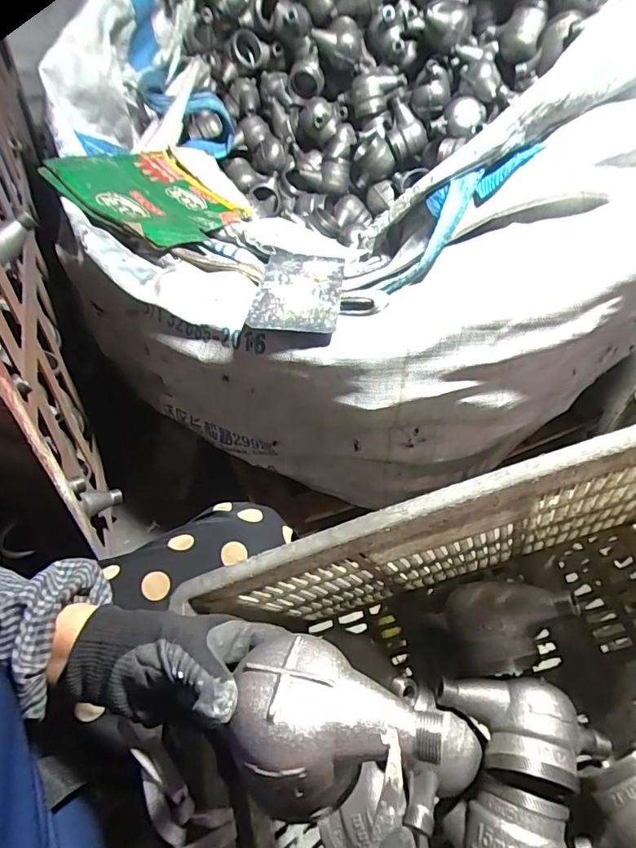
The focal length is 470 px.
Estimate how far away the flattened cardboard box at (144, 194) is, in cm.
86.0
